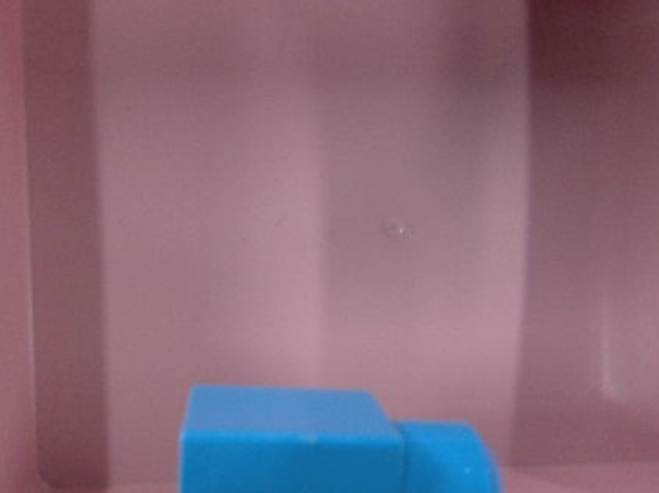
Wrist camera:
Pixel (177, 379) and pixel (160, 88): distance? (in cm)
12.7 centimeters
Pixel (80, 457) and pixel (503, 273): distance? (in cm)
21.1 centimeters
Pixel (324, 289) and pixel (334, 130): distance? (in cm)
7.1 centimeters
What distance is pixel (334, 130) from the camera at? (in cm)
32.5 centimeters
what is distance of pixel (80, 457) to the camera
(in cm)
31.5 centimeters
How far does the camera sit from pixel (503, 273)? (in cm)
34.8 centimeters
